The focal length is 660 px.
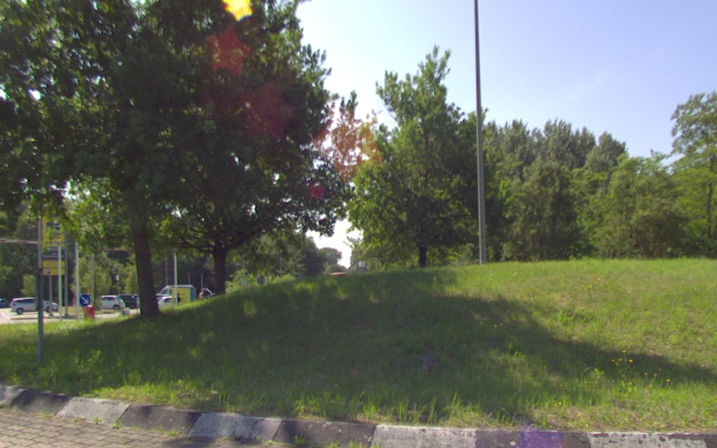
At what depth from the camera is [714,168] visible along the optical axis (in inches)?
1651

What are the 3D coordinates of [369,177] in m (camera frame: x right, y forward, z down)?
(0.44, 24.57, -1.67)

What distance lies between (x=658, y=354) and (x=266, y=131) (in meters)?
7.55

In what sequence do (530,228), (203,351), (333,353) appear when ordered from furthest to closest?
(530,228), (203,351), (333,353)

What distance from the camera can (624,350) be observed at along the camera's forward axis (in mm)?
7772

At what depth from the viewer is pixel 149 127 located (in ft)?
31.9

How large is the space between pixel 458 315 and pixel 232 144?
4.69m

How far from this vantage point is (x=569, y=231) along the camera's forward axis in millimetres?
40526

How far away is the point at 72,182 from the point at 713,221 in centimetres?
3921

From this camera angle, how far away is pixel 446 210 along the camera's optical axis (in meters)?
24.8

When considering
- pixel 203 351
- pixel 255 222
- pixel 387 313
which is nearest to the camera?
pixel 203 351

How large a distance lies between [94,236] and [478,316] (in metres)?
13.2

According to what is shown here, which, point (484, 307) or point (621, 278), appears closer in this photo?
point (484, 307)

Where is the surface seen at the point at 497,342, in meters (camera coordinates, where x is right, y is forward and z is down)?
(1.81, 8.44, 1.50)

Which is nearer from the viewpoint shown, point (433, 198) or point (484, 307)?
point (484, 307)

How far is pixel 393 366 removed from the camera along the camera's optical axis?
7.60 metres

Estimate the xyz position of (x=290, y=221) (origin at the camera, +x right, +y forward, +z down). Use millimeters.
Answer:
(-2479, 24099, -74)

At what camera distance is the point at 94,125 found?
35.3 ft

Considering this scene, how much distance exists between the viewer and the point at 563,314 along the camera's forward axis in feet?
30.6

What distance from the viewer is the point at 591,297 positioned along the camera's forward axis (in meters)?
9.90

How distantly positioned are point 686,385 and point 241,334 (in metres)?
6.41

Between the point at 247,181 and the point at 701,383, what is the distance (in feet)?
22.6

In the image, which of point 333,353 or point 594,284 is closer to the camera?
point 333,353
